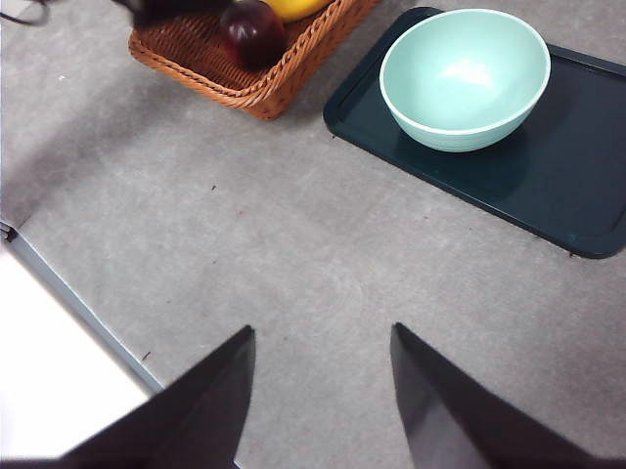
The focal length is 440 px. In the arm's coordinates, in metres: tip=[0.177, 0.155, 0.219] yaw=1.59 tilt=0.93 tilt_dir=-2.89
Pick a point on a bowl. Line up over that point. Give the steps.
Bowl: pixel (464, 77)
Going straight down, the gripper lands at: (408, 424)
Error right in the picture ≈ 0.075 m
Error up in the picture ≈ 0.272 m
Picture right, in the arm's axes = (cos(yaw), sin(yaw)) = (cos(1.59), sin(1.59)) = (-0.019, 1.000)
Picture up, in the arm's axes = (-sin(yaw), cos(yaw)) = (-1.000, -0.019)
Move = error right × picture right + error up × picture up = 0.075 × (-0.019, 1.000) + 0.272 × (-1.000, -0.019) = (-0.273, 0.070) m
Goal = tip + move = (0.177, 0.155) + (-0.273, 0.070) = (-0.096, 0.225) m
Length of the move = √((-0.273)² + 0.070²) = 0.282 m
Lined up before the move (within 0.02 m)? 0.282 ≥ 0.02, so no
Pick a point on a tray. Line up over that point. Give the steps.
Tray: pixel (553, 178)
Going straight down, the gripper lands at: (408, 424)
Error right in the picture ≈ 0.123 m
Error up in the picture ≈ 0.168 m
Picture right, in the arm's axes = (cos(yaw), sin(yaw)) = (cos(1.59), sin(1.59)) = (-0.019, 1.000)
Picture up, in the arm's axes = (-sin(yaw), cos(yaw)) = (-1.000, -0.019)
Move = error right × picture right + error up × picture up = 0.123 × (-0.019, 1.000) + 0.168 × (-1.000, -0.019) = (-0.170, 0.120) m
Goal = tip + move = (0.177, 0.155) + (-0.170, 0.120) = (0.007, 0.275) m
Length of the move = √((-0.170)² + 0.120²) = 0.208 m
Lined up before the move (within 0.02 m)? 0.208 ≥ 0.02, so no
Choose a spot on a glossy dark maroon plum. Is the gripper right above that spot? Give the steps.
Glossy dark maroon plum: pixel (250, 28)
Going straight down, the gripper lands at: (408, 424)
Error right in the picture ≈ -0.105 m
Error up in the picture ≈ 0.331 m
Picture right, in the arm's axes = (cos(yaw), sin(yaw)) = (cos(1.59), sin(1.59)) = (-0.019, 1.000)
Picture up, in the arm's axes = (-sin(yaw), cos(yaw)) = (-1.000, -0.019)
Move = error right × picture right + error up × picture up = -0.105 × (-0.019, 1.000) + 0.331 × (-1.000, -0.019) = (-0.329, -0.111) m
Goal = tip + move = (0.177, 0.155) + (-0.329, -0.111) = (-0.152, 0.044) m
Length of the move = √((-0.329)² + (-0.111)²) = 0.347 m
Lined up (within 0.02 m)? 0.347 ≥ 0.02, so no
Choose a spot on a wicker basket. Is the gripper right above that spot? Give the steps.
Wicker basket: pixel (181, 48)
Going straight down, the gripper lands at: (408, 424)
Error right in the picture ≈ -0.201 m
Error up in the picture ≈ 0.371 m
Picture right, in the arm's axes = (cos(yaw), sin(yaw)) = (cos(1.59), sin(1.59)) = (-0.019, 1.000)
Picture up, in the arm's axes = (-sin(yaw), cos(yaw)) = (-1.000, -0.019)
Move = error right × picture right + error up × picture up = -0.201 × (-0.019, 1.000) + 0.371 × (-1.000, -0.019) = (-0.367, -0.208) m
Goal = tip + move = (0.177, 0.155) + (-0.367, -0.208) = (-0.190, -0.053) m
Length of the move = √((-0.367)² + (-0.208)²) = 0.422 m
Lined up (within 0.02 m)? 0.422 ≥ 0.02, so no
